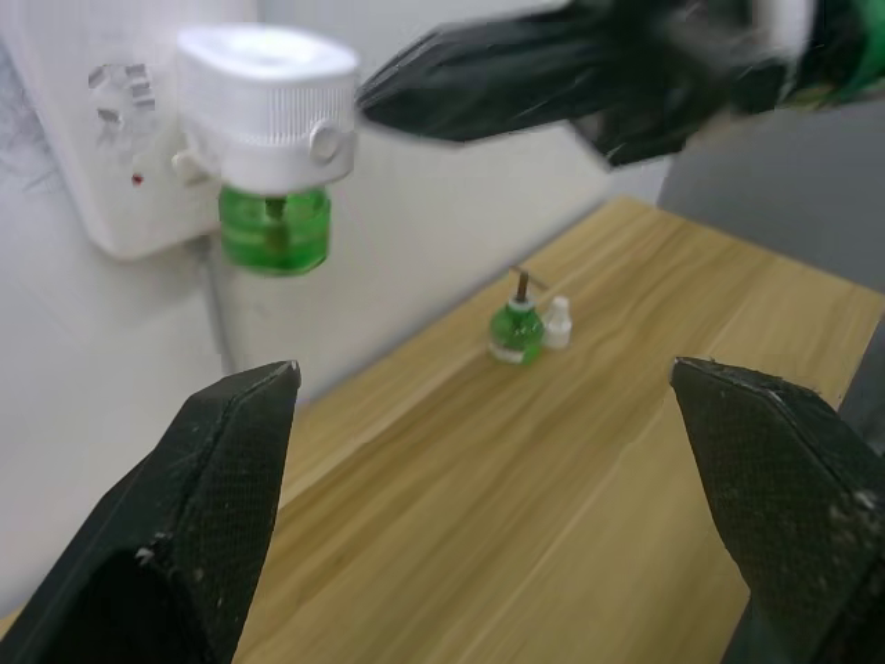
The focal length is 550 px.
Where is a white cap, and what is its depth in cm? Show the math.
Location: (556, 323)
Edge pixels: (557, 296), (557, 349)
Size in the image = 349 - 296 = 53 px
Physical size ≈ 4.2 cm
Depth = focal length · physical size / size in the image = 550 · 4.2 / 53 = 43.6 cm
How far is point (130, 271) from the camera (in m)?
0.235
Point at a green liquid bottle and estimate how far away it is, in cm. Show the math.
Location: (274, 228)
Edge pixels: (222, 230), (328, 233)
Size in the image = √((328 - 222)² + (233 - 230)²) = 106 px
Physical size ≈ 3.7 cm
Depth = focal length · physical size / size in the image = 550 · 3.7 / 106 = 19.2 cm
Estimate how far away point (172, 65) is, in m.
0.184
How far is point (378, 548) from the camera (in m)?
0.313
